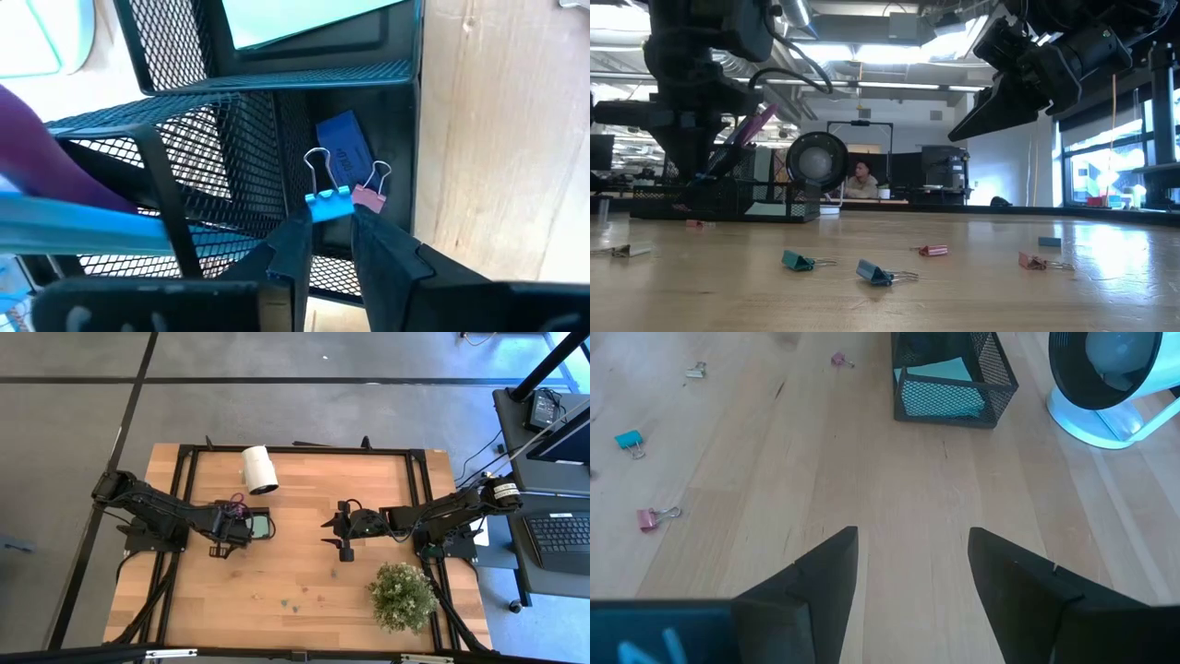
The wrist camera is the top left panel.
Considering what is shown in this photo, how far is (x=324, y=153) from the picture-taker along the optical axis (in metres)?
0.15

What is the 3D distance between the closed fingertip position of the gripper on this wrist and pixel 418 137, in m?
0.06

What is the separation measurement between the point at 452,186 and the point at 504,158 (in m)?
0.02

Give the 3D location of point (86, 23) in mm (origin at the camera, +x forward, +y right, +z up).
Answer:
(171, -122, 84)

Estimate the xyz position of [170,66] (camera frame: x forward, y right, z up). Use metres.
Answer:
(0.129, -0.055, 0.045)

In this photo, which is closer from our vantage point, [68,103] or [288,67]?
[288,67]

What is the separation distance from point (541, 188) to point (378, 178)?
2.60 inches

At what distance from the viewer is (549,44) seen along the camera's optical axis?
106mm

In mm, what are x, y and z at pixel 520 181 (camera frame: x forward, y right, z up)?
(125, 95, -5)

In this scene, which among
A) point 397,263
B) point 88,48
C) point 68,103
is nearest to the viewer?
point 397,263

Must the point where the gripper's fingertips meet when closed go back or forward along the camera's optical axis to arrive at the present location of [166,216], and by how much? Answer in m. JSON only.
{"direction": "back", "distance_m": 0.043}

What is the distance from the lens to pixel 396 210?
149 mm

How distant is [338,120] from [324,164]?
23 millimetres

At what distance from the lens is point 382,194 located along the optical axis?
146mm

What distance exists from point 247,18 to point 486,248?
0.493 ft

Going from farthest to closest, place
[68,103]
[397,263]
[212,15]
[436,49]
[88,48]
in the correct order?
[68,103] → [88,48] → [212,15] → [436,49] → [397,263]

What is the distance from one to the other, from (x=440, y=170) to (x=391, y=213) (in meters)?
0.03

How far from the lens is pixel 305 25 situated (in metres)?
0.12

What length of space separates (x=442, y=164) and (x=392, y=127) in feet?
0.09

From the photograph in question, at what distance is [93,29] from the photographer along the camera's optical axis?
6.88 inches

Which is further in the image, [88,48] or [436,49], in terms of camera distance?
[88,48]

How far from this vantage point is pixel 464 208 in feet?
0.45

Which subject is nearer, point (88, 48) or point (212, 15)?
point (212, 15)

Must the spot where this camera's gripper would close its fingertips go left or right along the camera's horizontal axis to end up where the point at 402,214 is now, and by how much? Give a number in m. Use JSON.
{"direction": "right", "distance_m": 0.043}

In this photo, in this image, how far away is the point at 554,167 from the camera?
119mm

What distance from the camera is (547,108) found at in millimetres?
113

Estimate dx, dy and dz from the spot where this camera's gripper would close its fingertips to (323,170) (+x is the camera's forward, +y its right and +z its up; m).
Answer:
(0.043, 0.003, 0.018)
